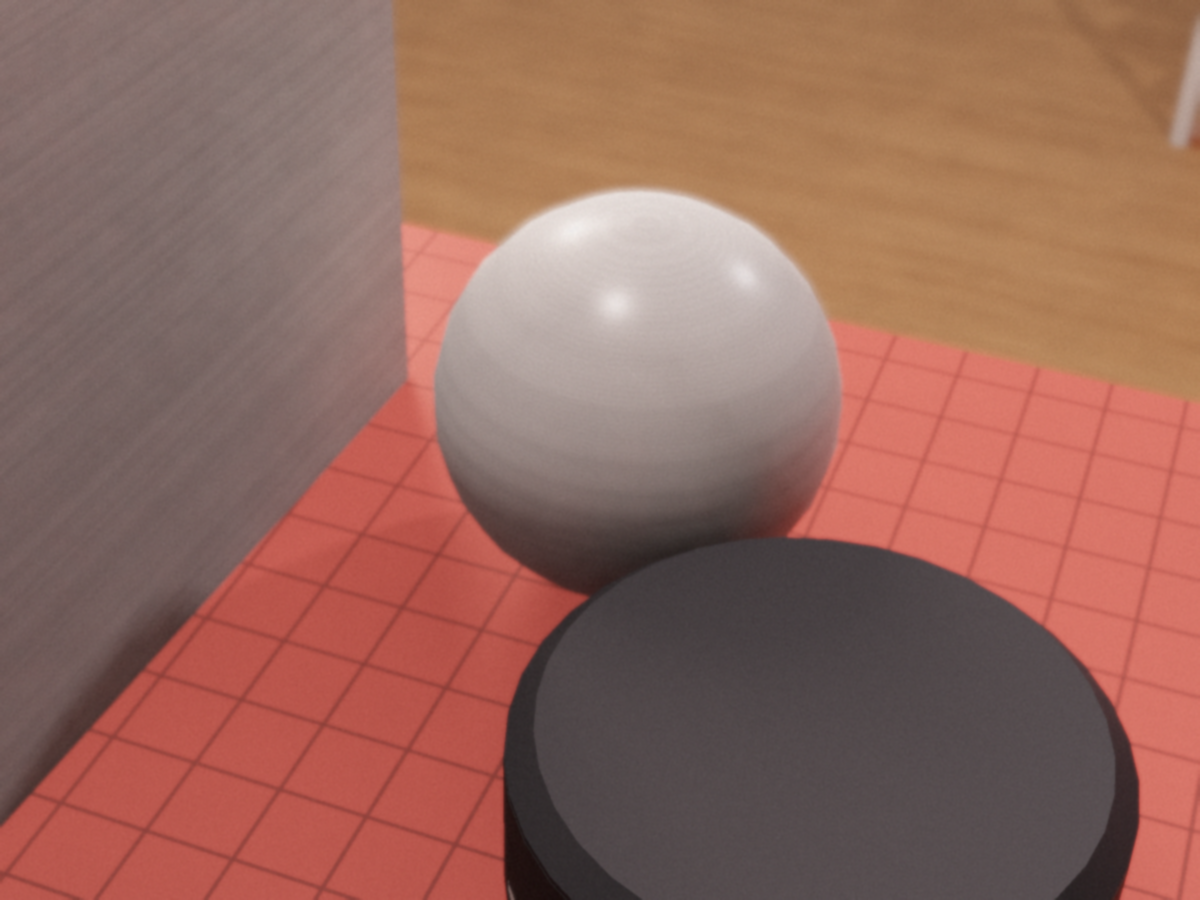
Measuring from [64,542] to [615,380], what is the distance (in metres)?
0.083

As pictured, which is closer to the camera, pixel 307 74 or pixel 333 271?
pixel 307 74

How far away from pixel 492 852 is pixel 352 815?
0.073ft

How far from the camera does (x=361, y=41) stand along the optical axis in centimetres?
32.3

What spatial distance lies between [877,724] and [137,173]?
0.419ft

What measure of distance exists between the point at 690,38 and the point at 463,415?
6.499ft

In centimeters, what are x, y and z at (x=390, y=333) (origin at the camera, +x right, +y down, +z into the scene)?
(-3.9, -2.2, 36.5)

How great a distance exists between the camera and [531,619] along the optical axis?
0.325 metres

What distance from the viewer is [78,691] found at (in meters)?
0.297

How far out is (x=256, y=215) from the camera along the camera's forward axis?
0.307 m

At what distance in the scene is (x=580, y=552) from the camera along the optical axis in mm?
298

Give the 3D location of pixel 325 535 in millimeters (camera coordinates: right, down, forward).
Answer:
(-48, 15, 341)

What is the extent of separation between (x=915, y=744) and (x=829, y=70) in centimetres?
197.8

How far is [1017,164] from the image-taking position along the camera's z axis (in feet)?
6.608

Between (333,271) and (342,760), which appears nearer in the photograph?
(342,760)

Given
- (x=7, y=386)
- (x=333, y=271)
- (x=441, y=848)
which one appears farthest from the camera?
(x=333, y=271)

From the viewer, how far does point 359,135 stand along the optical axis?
33.2 centimetres

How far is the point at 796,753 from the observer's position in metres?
0.256

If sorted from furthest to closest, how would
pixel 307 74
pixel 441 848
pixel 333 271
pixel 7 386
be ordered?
pixel 333 271, pixel 307 74, pixel 441 848, pixel 7 386

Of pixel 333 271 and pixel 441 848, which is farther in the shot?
pixel 333 271

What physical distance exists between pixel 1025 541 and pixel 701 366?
88 mm

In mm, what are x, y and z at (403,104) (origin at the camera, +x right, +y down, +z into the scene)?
(-210, -369, 2083)

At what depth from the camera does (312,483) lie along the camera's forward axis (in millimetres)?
352
